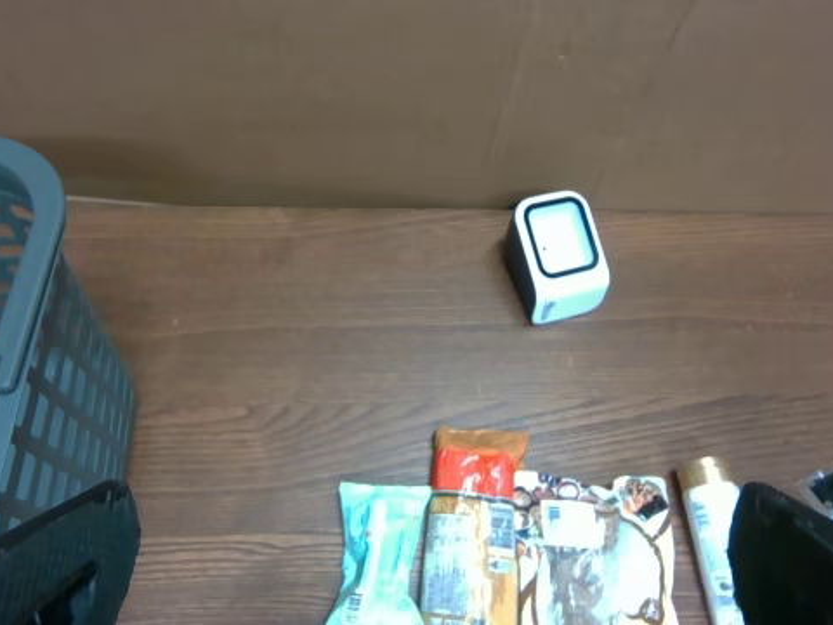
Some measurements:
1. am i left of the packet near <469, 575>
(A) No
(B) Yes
(B)
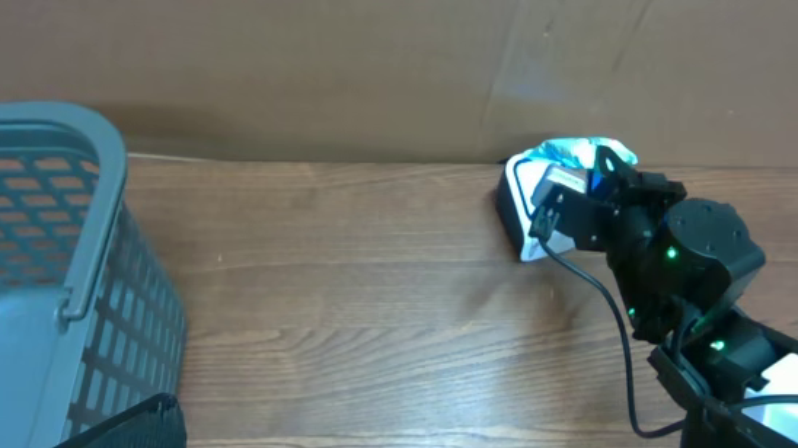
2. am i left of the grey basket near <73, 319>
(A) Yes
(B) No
(B)
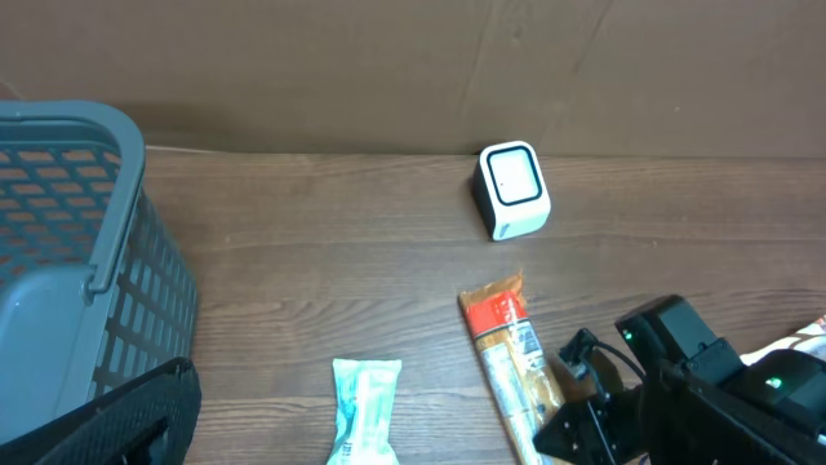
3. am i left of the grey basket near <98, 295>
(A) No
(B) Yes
(A)
